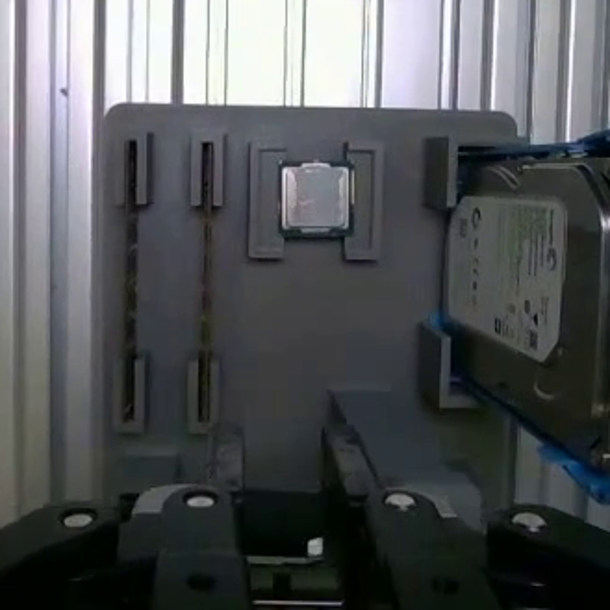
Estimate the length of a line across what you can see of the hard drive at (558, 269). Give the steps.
True span: about 10.3 cm
Opposite edges: (541, 438), (570, 155)
Span in the image = sqrt((570 - 541)^2 + (438 - 155)^2) = 284 px
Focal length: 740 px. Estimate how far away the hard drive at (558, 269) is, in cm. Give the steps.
Depth = focal length * true span / span in the image = 740 * 10.3 / 284 = 26.8 cm
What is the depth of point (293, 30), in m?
0.370
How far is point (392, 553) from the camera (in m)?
0.100
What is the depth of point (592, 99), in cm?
37.5
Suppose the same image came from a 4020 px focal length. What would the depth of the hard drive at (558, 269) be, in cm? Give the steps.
Depth = focal length * true span / span in the image = 4020 * 10.3 / 284 = 145.8 cm
